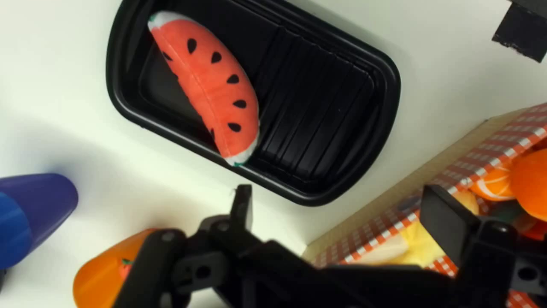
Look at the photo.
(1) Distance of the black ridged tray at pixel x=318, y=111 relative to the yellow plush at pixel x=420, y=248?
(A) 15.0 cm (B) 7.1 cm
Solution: A
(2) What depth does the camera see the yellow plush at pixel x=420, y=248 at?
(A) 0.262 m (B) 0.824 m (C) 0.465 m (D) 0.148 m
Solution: A
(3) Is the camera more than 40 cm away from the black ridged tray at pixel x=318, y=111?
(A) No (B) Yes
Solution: A
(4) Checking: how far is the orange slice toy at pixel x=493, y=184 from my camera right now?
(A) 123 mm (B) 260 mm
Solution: B
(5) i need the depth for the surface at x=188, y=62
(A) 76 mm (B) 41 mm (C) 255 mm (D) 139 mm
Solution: C
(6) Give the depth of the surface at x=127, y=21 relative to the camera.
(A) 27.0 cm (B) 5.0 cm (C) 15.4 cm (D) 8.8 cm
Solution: A
